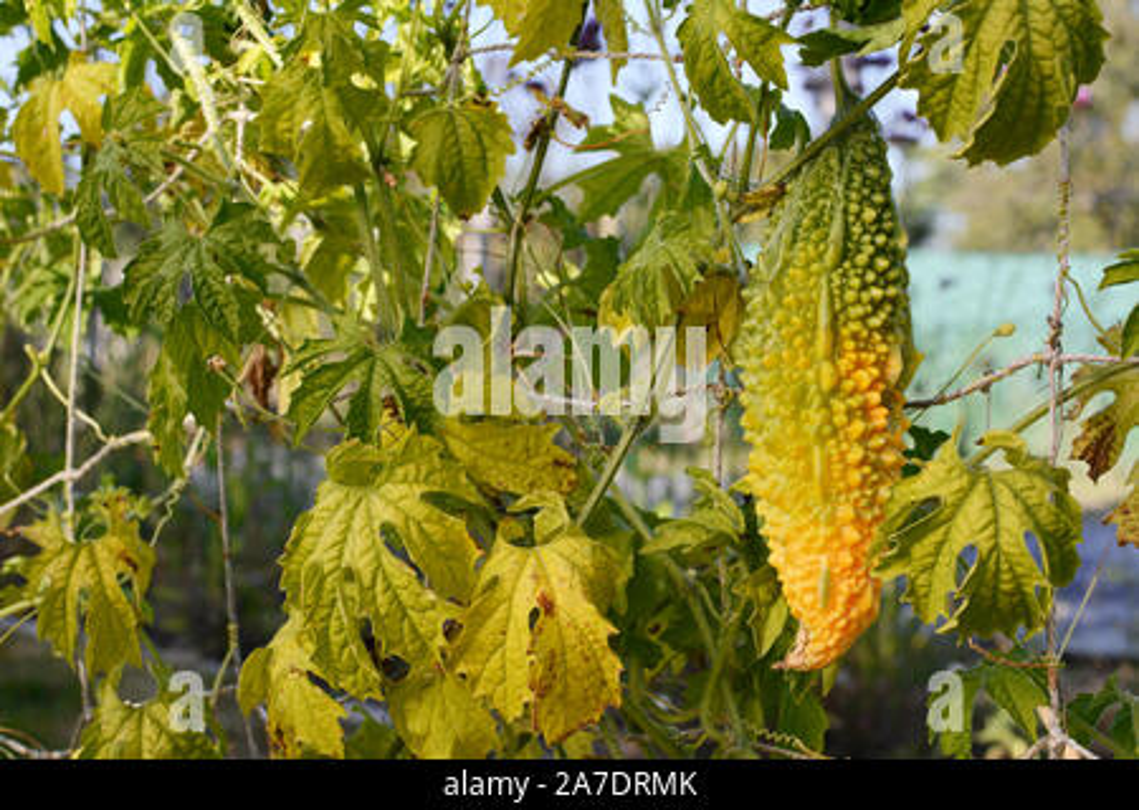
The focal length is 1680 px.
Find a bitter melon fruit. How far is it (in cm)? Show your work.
Position in the image: (828, 386)
Edges: (818, 664), (849, 127)
Span in the image = √((849 - 818)² + (664 - 127)²) = 538 px
Real span ≈ 16.1 cm
Distance from the camera = focal length × real span / span in the image = 1680 × 16.1 / 538 = 50.3 cm
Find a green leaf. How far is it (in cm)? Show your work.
Position in the image: (373, 570)
Edges: (350, 692), (408, 431)
Span in the image = √((408 - 350)² + (692 - 431)²) = 267 px
Real span ≈ 9.1 cm
Distance from the camera = focal length × real span / span in the image = 1680 × 9.1 / 267 = 57.3 cm
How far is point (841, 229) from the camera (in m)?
0.501
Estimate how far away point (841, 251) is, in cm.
50.1
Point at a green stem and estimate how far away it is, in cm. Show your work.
Position in the image: (530, 193)
Edges: (510, 299), (575, 34)
Span in the image = √((575 - 510)² + (299 - 34)²) = 273 px
Real span ≈ 11.1 cm
Distance from the camera = focal length × real span / span in the image = 1680 × 11.1 / 273 = 68.3 cm
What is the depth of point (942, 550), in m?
0.521
